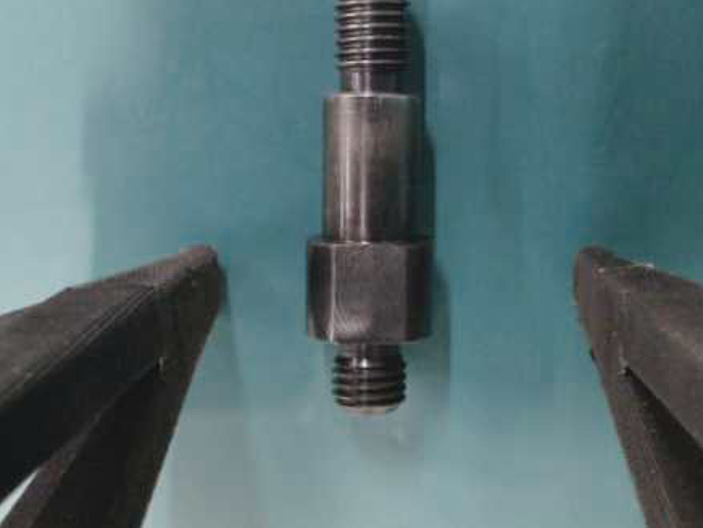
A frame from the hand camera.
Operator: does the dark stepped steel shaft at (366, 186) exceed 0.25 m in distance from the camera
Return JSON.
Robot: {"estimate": false}
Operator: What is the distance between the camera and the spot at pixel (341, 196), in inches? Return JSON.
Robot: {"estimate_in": 6.1}
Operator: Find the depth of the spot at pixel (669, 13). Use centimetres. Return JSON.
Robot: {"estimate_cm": 16.3}
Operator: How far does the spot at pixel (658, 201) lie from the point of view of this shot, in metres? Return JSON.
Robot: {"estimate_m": 0.167}
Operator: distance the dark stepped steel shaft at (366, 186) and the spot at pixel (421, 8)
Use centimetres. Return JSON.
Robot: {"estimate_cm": 3.1}
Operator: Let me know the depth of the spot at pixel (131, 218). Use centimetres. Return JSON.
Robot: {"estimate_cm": 17.2}
